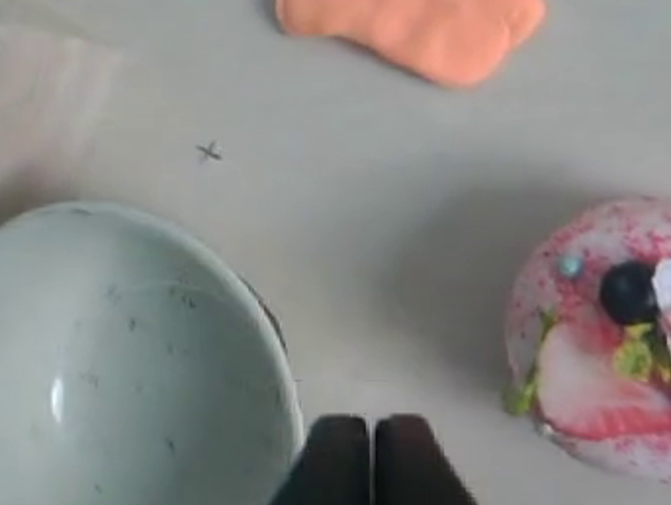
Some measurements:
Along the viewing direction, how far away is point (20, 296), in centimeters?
Looks like 30.5 cm.
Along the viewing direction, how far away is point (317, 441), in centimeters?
Looks like 10.7 cm.
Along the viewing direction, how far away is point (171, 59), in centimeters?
Looks like 32.1 cm.
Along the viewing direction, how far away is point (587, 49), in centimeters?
Looks like 27.0 cm.
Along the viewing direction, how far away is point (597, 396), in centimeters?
Looks like 22.7 cm.
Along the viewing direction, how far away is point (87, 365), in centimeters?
Looks like 32.9 cm.
